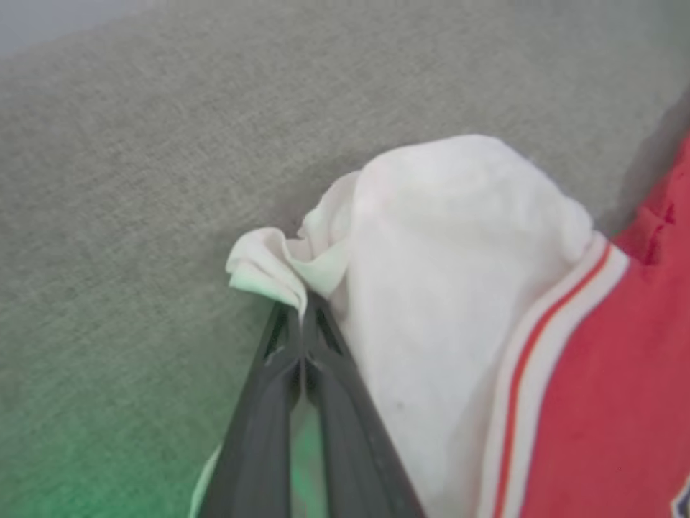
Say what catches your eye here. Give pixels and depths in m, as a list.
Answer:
- green glow (82, 460): 0.084 m

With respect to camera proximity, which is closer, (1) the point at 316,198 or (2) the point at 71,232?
(2) the point at 71,232

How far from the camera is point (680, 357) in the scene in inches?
5.71

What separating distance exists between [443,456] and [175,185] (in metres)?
0.12

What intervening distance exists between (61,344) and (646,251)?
0.22 m

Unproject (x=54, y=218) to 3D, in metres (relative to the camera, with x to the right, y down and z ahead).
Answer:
(-0.087, -0.012, 0.095)

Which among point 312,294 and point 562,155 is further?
point 562,155

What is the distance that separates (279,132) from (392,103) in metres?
0.06

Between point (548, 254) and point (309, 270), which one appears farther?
point (548, 254)

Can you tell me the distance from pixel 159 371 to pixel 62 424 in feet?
0.09

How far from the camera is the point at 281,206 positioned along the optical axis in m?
0.12

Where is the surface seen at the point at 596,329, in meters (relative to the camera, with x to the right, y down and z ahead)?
(0.090, 0.025, 0.136)

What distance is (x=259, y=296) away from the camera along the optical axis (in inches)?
4.43

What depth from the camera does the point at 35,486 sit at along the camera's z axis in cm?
7.8

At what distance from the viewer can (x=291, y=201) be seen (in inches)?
4.95

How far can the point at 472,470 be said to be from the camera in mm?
111

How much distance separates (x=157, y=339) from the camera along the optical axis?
0.320 ft

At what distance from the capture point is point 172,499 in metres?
0.09
